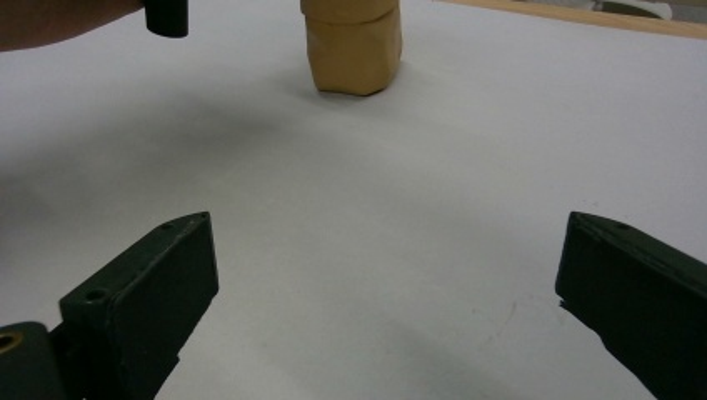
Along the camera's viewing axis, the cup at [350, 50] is 0.248m out.
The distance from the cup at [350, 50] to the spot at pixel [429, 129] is 0.076m.
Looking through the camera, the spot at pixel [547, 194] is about 0.195m away.
